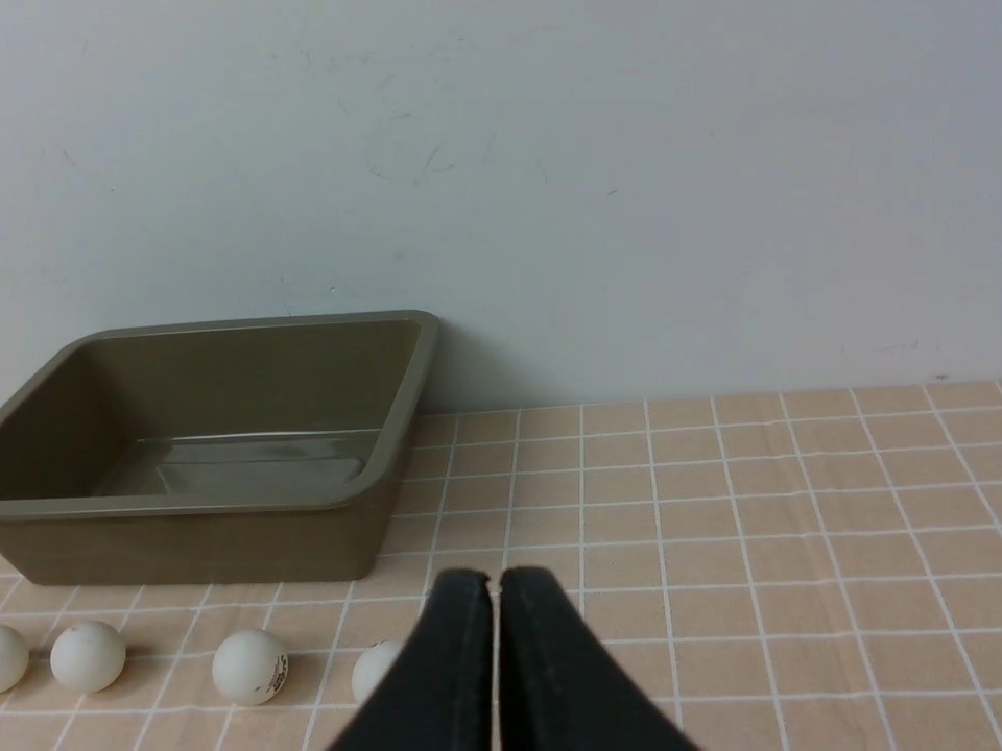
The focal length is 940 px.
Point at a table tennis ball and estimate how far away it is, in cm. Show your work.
Position in the image: (253, 653)
Edges: (224, 640), (276, 692)
Apparent size = √((276 − 224)² + (692 − 640)²) = 74 px
True size ≈ 3.9 cm
Depth = focal length × true size ÷ apparent size = 940 × 3.9 ÷ 74 = 49.5 cm
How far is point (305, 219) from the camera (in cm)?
68.0
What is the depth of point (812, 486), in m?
0.600
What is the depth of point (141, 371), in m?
0.749
